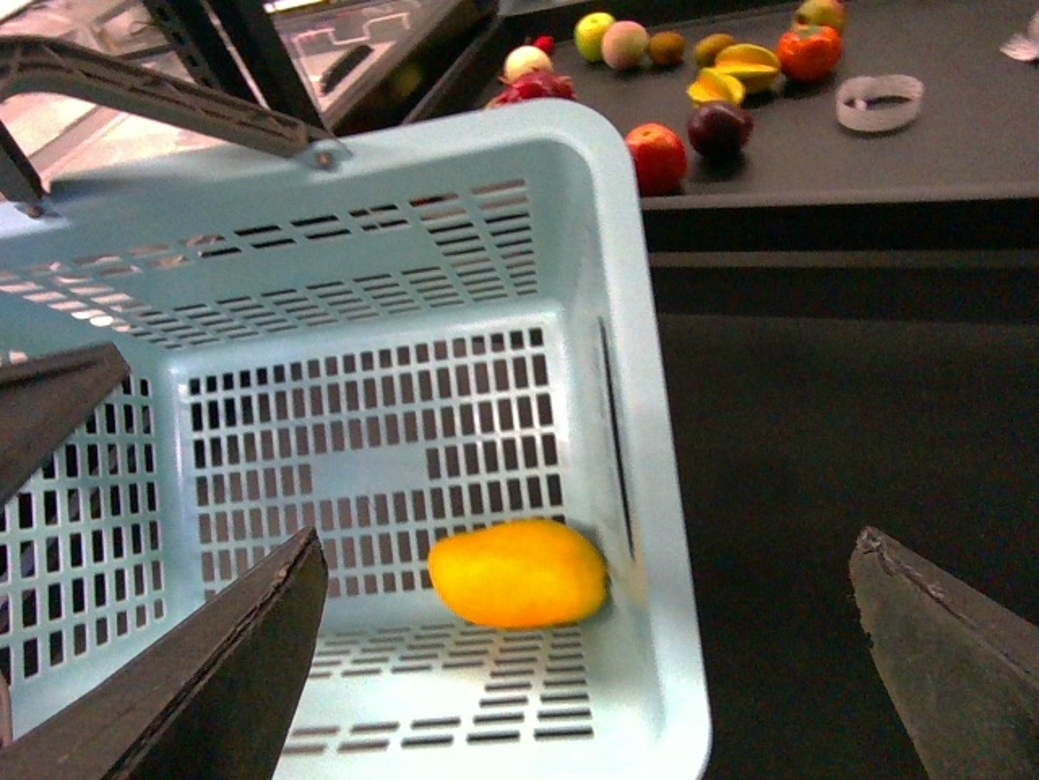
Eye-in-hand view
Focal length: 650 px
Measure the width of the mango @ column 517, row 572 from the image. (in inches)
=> 2.5 inches
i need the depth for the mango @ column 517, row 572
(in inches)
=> 14.7 inches
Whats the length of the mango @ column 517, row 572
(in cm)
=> 10.5 centimeters
